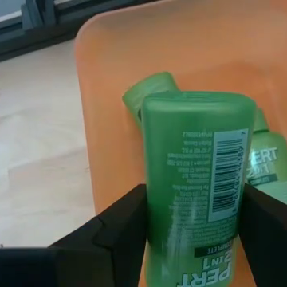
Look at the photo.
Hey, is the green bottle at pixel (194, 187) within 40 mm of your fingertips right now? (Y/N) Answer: Y.
